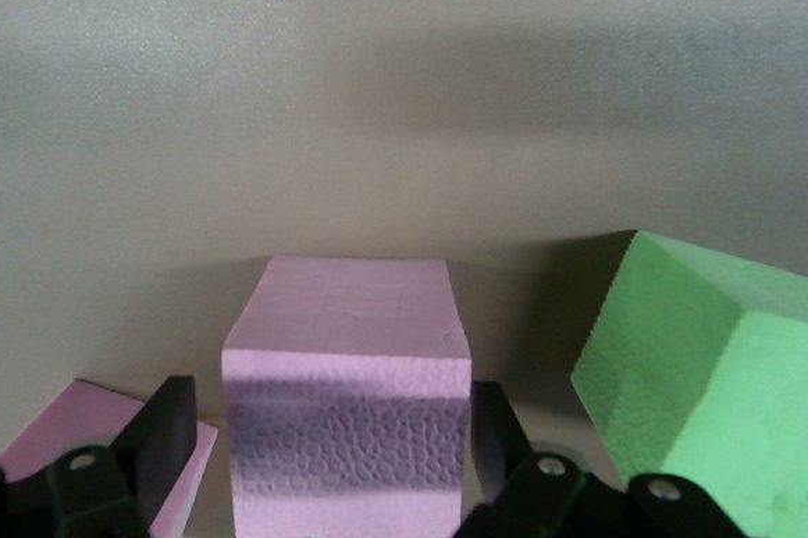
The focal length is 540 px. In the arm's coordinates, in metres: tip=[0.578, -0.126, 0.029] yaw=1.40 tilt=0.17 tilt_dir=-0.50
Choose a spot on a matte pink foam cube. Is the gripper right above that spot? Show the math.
Matte pink foam cube: pixel (346, 420)
Where the gripper would land: (333, 414)
Offset right in the image ≈ 0.008 m
Offset up in the image ≈ 0.019 m
Image right, in the arm's axes = (cos(yaw), sin(yaw)) = (cos(1.40), sin(1.40)) = (0.170, 0.985)
Image up, in the arm's axes = (-sin(yaw), cos(yaw)) = (-0.985, 0.170)
Move = offset right · image right + offset up · image up = 0.008 · (0.170, 0.985) + 0.019 · (-0.985, 0.170) = (-0.017, 0.011) m
New position = tip + move = (0.578, -0.126) + (-0.017, 0.011) = (0.561, -0.115) m
Length of the move = √((-0.017)² + 0.011²) = 0.02025 m
Lined up (within 0.02 m)? 0.02025 ≥ 0.02, so no
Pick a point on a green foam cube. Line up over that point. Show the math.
Green foam cube: pixel (705, 364)
Where the gripper would land: (333, 414)
Offset right in the image ≈ 0.095 m
Offset up in the image ≈ 0.031 m
Image right, in the arm's axes = (cos(yaw), sin(yaw)) = (cos(1.40), sin(1.40)) = (0.170, 0.985)
Image up, in the arm's axes = (-sin(yaw), cos(yaw)) = (-0.985, 0.170)
Move = offset right · image right + offset up · image up = 0.095 · (0.170, 0.985) + 0.031 · (-0.985, 0.170) = (-0.014, 0.099) m
New position = tip + move = (0.578, -0.126) + (-0.014, 0.099) = (0.564, -0.027) m
Length of the move = √((-0.014)² + 0.099²) = 0.100 m
Lined up before moving (within 0.02 m)? 0.100 ≥ 0.02, so no
